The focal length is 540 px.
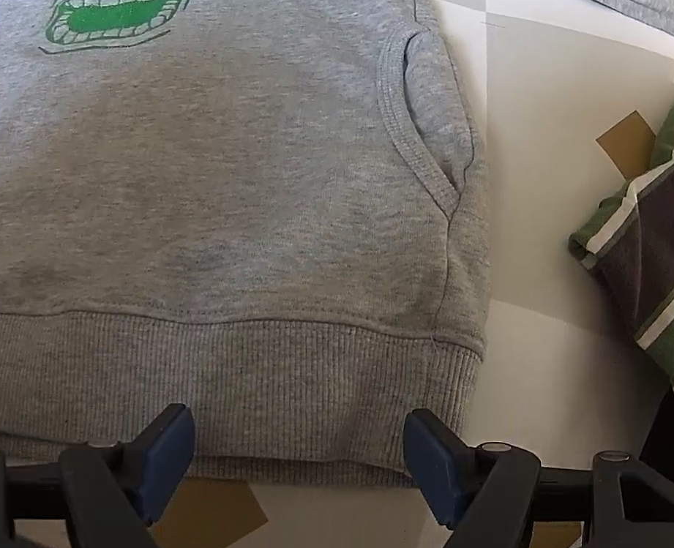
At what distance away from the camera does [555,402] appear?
187 mm

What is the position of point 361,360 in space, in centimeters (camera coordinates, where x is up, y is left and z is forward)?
(-2.8, -0.8, 17.6)

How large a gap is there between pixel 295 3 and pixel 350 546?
25.9 centimetres

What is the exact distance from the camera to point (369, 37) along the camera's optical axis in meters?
0.25

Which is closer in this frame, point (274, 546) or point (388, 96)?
point (274, 546)

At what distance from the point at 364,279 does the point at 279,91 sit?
0.10 m

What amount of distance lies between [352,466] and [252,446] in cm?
3.5

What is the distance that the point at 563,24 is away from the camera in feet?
0.95

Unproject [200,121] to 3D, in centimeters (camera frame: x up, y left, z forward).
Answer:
(6.8, 6.0, 23.2)

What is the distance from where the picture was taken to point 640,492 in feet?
0.25

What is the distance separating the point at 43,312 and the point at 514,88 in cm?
24.0

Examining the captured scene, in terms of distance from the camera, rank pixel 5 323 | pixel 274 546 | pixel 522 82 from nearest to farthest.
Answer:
1. pixel 274 546
2. pixel 5 323
3. pixel 522 82

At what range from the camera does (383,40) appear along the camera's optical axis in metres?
0.25

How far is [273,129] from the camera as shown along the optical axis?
227 millimetres

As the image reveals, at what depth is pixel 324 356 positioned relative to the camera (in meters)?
0.17

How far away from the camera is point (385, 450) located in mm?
168

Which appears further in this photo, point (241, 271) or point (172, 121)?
point (172, 121)

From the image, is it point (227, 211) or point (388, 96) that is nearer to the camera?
point (227, 211)

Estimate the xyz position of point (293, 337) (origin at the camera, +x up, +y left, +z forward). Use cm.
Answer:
(-2.1, 1.4, 17.6)

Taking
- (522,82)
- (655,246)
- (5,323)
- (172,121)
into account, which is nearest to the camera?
(5,323)

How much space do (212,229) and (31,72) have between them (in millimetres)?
155

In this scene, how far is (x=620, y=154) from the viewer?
24.0cm

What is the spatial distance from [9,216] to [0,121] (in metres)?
0.06
